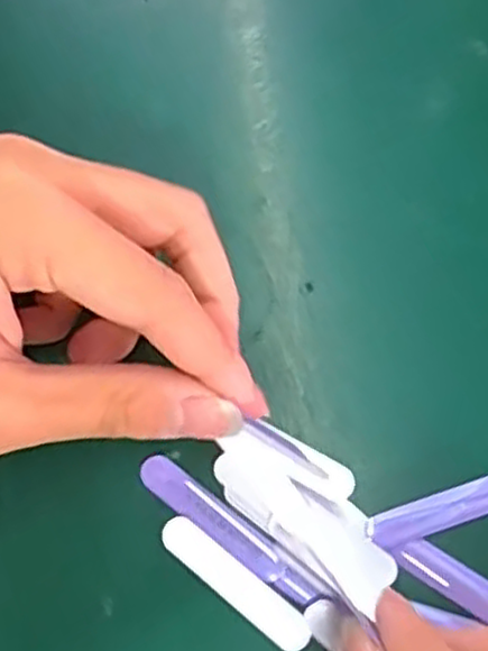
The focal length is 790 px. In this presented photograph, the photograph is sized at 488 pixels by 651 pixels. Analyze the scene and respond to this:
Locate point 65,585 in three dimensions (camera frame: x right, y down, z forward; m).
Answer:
(-0.051, 0.074, 0.236)

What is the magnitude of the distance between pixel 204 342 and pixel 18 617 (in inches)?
3.89

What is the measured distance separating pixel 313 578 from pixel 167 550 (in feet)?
0.14

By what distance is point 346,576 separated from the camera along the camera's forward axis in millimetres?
230

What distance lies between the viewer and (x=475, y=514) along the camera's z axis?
237mm

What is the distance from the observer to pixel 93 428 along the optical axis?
208mm

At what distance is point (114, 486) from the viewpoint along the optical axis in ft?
0.80

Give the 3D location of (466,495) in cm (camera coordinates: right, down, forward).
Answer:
(6.7, 5.0, 23.8)

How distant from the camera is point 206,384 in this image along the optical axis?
0.21m

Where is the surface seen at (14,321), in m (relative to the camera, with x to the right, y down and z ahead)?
(-0.058, -0.001, 0.203)

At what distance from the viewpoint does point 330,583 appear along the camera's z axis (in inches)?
9.05

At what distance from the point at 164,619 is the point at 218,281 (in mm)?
97

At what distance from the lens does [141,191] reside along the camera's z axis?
0.706ft

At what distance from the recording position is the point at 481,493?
23.8cm

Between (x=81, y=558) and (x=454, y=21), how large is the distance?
0.728 feet

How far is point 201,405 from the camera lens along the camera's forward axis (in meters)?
0.21

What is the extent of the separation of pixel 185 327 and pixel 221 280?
3.0 centimetres
